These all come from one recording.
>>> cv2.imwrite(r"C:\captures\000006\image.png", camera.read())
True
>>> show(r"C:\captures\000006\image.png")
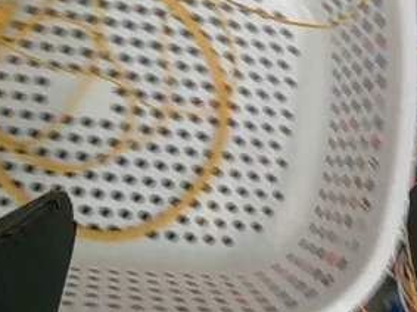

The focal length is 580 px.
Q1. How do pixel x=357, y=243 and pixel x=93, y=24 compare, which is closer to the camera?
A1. Pixel x=357, y=243

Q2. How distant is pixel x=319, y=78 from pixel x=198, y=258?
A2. About 5.5 inches

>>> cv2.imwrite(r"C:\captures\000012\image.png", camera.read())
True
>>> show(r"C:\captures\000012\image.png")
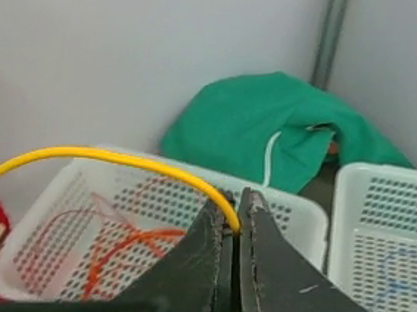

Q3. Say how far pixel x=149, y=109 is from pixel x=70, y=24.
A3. About 8.0 inches

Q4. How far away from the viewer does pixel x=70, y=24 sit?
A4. About 28.0 inches

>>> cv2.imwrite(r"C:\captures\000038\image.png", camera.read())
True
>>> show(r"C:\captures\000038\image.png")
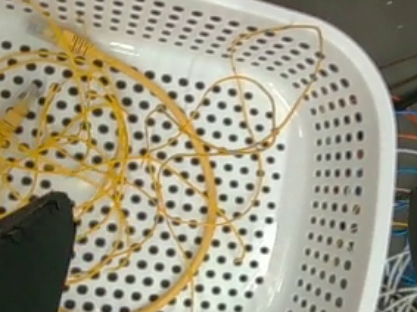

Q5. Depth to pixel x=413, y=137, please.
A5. About 17.3 inches

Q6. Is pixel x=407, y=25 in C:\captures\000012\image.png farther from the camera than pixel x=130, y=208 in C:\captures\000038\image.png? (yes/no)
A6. Yes

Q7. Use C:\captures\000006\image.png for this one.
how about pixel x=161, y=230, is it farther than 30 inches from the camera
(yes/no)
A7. No

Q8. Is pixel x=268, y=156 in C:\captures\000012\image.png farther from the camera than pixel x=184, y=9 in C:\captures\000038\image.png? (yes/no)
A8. Yes

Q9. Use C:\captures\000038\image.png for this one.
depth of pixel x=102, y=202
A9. About 15.2 inches

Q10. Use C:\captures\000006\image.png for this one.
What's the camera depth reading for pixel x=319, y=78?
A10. About 14.8 inches

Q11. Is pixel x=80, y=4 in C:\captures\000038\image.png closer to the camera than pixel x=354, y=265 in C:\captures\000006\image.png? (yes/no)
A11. No

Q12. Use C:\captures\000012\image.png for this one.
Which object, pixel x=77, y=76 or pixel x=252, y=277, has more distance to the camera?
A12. Pixel x=77, y=76

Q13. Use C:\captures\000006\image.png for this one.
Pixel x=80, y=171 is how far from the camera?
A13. About 14.0 inches

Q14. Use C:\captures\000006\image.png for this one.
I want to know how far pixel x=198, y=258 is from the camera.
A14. About 14.4 inches

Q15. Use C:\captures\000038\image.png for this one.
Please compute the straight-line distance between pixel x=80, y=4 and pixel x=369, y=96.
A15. About 7.3 inches

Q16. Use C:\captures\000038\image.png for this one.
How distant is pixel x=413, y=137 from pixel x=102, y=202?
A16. About 9.4 inches

